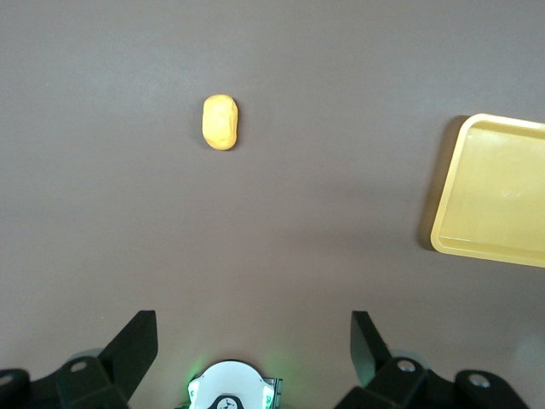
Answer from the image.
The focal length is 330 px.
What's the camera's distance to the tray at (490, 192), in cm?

around 62.4 cm

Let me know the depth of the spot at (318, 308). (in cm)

around 68.1 cm

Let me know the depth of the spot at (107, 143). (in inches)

around 23.9 in

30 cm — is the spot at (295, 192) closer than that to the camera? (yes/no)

no

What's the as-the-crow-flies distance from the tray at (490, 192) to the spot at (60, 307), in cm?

around 89.3 cm

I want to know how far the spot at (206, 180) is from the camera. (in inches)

around 24.5 in

